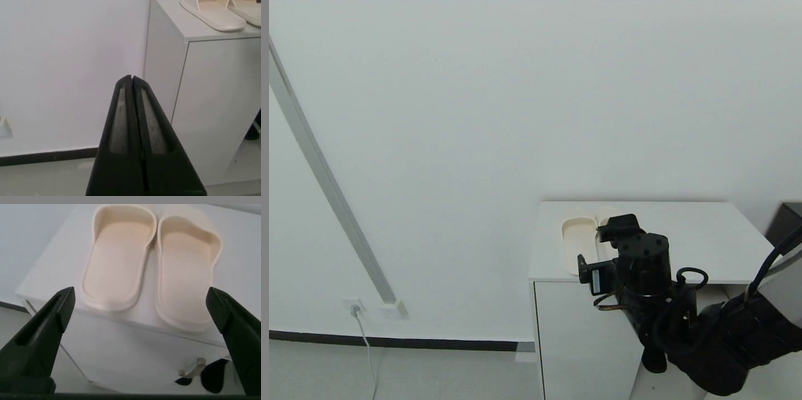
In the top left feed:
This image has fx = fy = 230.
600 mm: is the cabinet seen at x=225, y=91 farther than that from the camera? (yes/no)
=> No.
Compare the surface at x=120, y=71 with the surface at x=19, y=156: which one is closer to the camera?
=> The surface at x=120, y=71.
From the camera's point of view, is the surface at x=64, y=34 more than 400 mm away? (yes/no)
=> Yes.
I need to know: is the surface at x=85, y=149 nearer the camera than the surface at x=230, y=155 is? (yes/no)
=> No.
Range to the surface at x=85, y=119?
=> 772 mm.
